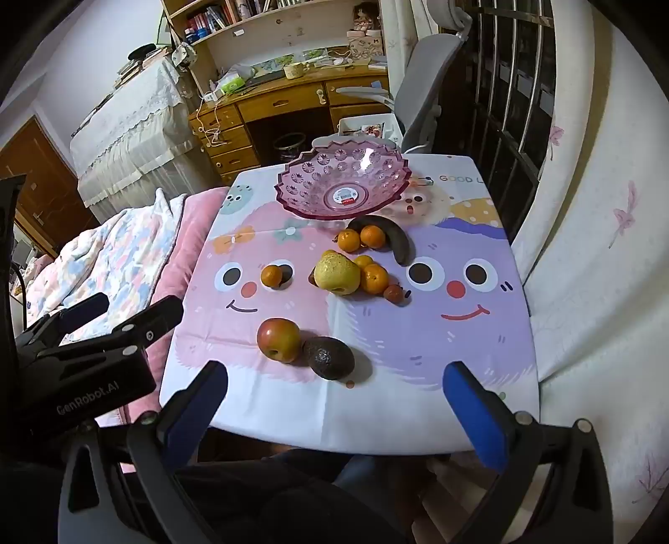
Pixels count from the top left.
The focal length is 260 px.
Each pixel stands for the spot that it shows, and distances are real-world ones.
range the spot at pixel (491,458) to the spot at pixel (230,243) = 0.583 metres
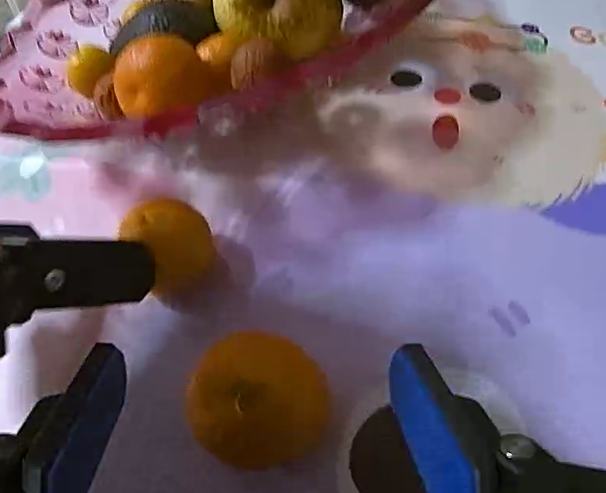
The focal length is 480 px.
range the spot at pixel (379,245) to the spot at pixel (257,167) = 0.076 metres
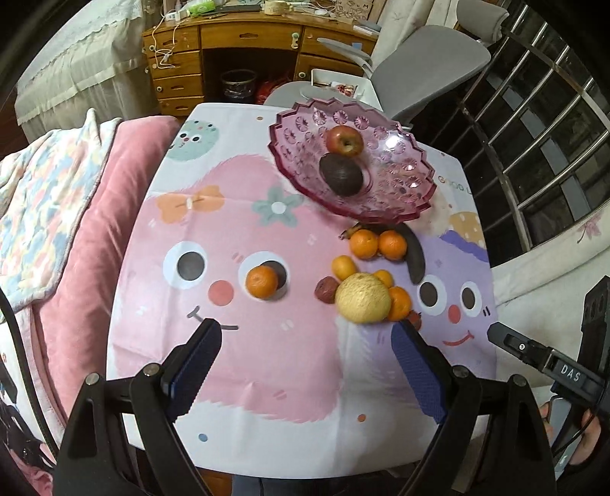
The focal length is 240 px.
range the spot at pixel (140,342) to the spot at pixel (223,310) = 0.134 metres
